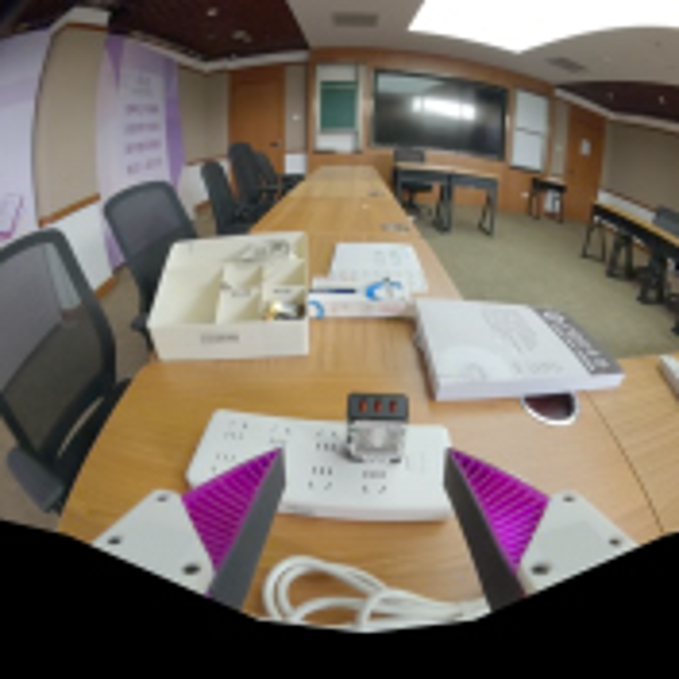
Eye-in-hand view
Which one is more in the foreground, the spot at pixel [268, 71] or the spot at pixel [160, 198]? Use a full sentence. Of the spot at pixel [268, 71] and the spot at pixel [160, 198], nearest the camera position is the spot at pixel [160, 198].
Which one is more in the foreground, the spot at pixel [356, 244] or the spot at pixel [179, 140]? Use a full sentence. Of the spot at pixel [356, 244] and the spot at pixel [179, 140], nearest the camera position is the spot at pixel [356, 244].
Which one is more in the foreground, the spot at pixel [376, 75] or the spot at pixel [530, 190]? Use a full sentence. Of the spot at pixel [376, 75] and the spot at pixel [530, 190], nearest the camera position is the spot at pixel [376, 75].
